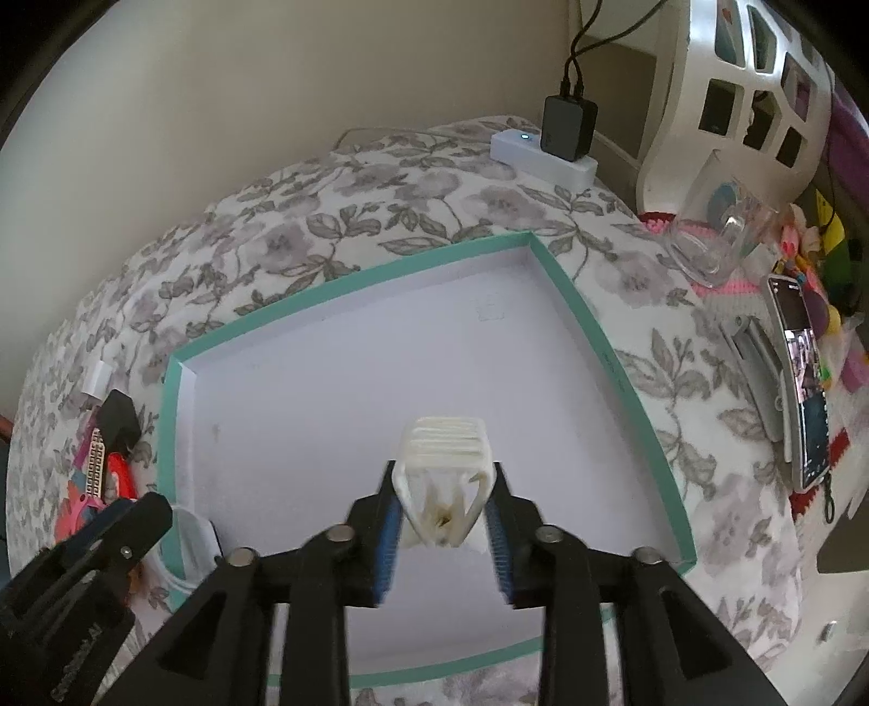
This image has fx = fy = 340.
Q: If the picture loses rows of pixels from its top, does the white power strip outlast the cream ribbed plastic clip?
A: no
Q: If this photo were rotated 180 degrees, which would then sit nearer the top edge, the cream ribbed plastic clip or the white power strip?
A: the cream ribbed plastic clip
